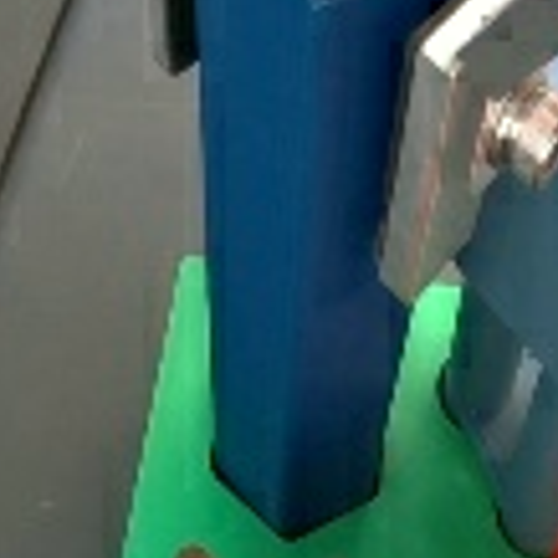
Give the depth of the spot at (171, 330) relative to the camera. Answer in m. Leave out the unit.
0.250
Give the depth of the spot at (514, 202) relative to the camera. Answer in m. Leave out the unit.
0.159
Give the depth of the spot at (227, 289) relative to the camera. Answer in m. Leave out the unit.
0.169
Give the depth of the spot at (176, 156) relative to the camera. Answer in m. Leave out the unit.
0.355
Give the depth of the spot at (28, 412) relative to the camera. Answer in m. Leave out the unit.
0.293
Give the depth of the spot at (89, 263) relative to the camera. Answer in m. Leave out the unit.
0.327
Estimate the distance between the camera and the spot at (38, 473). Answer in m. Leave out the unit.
0.281
